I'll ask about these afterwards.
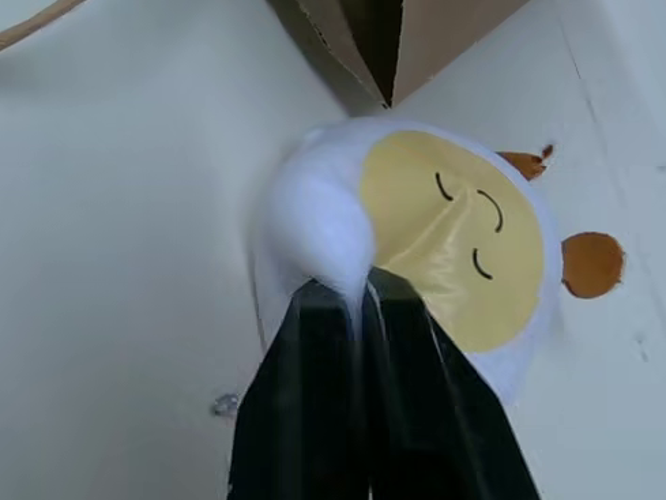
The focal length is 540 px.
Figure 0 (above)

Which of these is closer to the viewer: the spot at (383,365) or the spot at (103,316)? the spot at (383,365)
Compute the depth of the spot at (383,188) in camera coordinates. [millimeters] 115 mm
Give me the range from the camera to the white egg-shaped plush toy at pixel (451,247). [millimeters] 118 mm
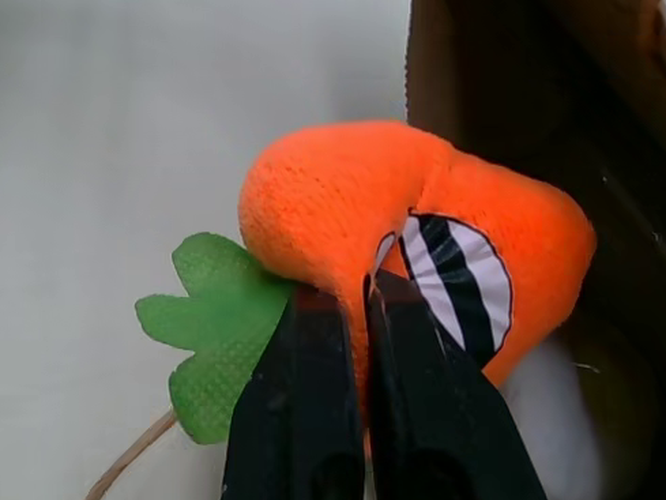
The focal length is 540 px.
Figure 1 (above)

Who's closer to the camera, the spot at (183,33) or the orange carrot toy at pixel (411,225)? the orange carrot toy at pixel (411,225)
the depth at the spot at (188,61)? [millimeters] 231 mm
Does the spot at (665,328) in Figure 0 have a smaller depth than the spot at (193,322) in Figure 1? no
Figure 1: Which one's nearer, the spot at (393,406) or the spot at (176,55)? the spot at (393,406)
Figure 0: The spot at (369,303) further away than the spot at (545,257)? no
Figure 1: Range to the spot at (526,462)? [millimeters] 61 mm
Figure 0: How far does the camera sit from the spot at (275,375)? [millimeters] 68 mm
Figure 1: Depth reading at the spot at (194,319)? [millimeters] 107 mm
